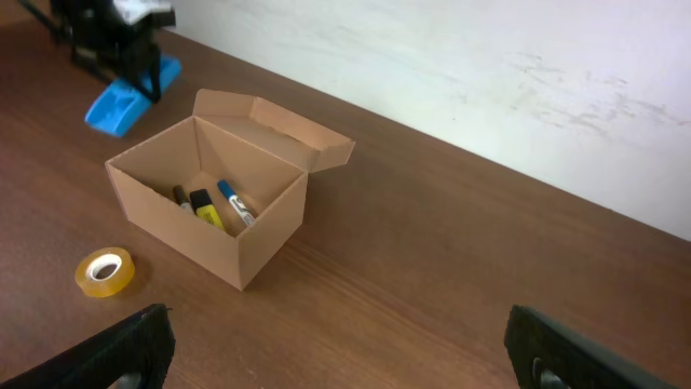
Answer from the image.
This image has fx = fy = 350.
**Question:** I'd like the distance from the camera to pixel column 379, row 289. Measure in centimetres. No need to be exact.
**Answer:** Depth: 45 centimetres.

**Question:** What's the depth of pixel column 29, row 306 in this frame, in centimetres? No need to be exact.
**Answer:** The camera is 37 centimetres from pixel column 29, row 306.

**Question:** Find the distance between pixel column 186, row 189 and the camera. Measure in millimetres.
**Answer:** Roughly 520 millimetres from the viewpoint.

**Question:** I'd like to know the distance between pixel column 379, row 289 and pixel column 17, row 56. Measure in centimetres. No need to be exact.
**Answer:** Looks like 85 centimetres.

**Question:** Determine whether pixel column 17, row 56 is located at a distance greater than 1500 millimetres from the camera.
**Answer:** No

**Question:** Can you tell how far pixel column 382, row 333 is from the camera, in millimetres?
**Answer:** I'd estimate 411 millimetres.

